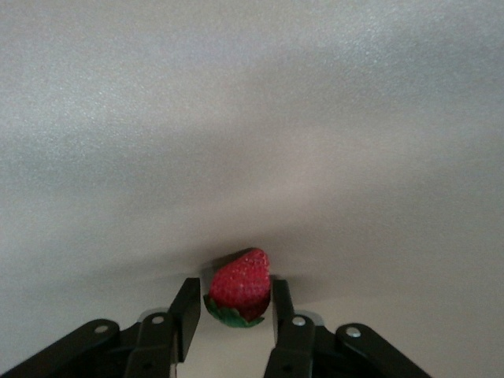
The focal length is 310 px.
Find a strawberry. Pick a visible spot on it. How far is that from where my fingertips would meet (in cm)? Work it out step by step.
Where the fingertips would meet: at (235, 307), depth ≈ 16.4 cm
Strawberry: at (237, 299), depth ≈ 14.0 cm
Forward = object depth - fingertip depth = 14.0 - 16.4 = -2.4 cm
Right of the fingertips ≈ 0.2 cm
Down from the fingertips ≈ -1.3 cm
Distance = √(forward² + right² + down²) = √((-2.4)² + 0.2² + (-1.3)²) = 2.7 cm
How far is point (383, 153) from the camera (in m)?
0.137
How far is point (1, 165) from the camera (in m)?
0.144
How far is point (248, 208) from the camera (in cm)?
14.7
